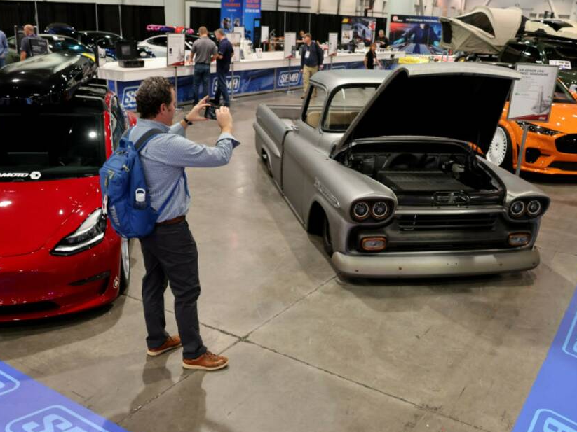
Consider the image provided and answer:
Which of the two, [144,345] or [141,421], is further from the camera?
[144,345]

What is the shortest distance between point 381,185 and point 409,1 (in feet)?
129

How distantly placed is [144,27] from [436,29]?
1339 centimetres

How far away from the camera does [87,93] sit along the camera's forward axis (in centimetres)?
508

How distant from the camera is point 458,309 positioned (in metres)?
4.17

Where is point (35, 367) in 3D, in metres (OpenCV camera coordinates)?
(-1.52, 0.91, 3.22)

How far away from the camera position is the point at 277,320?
3864 mm

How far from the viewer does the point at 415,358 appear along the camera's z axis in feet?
11.4

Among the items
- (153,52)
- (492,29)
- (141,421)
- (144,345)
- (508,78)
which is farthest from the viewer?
(153,52)

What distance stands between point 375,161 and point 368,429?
275 centimetres

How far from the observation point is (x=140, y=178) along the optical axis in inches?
108

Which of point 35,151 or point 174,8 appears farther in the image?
point 174,8

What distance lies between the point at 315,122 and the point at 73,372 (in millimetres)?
3503

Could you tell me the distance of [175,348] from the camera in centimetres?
347

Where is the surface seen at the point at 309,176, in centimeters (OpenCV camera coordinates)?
(19, -36, 498)

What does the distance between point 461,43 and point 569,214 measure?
27.5ft

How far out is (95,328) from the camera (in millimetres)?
3676

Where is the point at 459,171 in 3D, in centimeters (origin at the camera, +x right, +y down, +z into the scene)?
(157, -41, 505)

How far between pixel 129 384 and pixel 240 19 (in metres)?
16.4

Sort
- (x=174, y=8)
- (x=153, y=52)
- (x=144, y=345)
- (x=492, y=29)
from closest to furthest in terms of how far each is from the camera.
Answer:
(x=144, y=345) < (x=492, y=29) < (x=153, y=52) < (x=174, y=8)

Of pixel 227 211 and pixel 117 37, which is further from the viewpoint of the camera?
pixel 117 37

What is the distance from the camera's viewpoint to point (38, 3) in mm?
20797

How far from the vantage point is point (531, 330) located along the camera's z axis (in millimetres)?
3932
